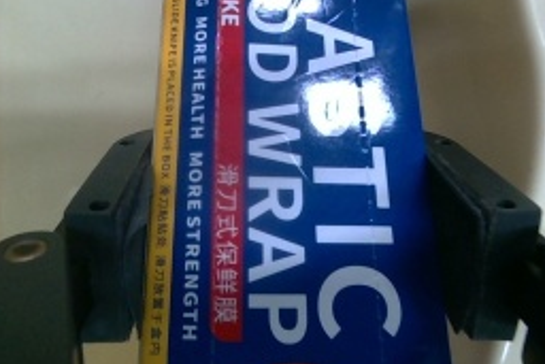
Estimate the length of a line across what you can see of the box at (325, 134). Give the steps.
True size ≈ 5.1 cm
Edges: (156, 134), (420, 134)
Size in the image = 420 - 156 = 264 px
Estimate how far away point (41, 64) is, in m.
0.206
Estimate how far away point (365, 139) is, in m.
0.088
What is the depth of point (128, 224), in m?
0.077
